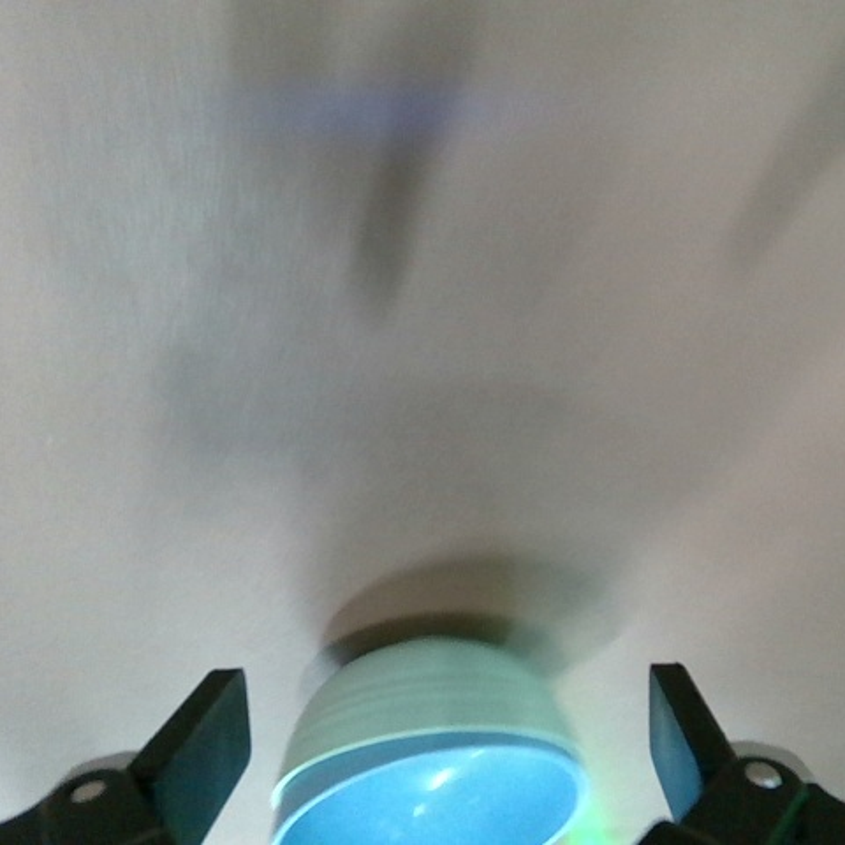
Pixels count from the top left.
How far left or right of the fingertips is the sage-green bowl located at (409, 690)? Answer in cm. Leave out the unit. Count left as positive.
2.2

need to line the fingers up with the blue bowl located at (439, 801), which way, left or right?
left

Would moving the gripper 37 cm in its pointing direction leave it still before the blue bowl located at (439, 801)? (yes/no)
No

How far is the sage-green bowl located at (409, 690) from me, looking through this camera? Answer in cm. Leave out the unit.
26.2

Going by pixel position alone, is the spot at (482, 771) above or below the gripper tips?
Below

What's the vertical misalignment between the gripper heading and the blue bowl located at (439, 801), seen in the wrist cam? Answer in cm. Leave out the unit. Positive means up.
-14.0

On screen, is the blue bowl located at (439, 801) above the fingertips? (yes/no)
No

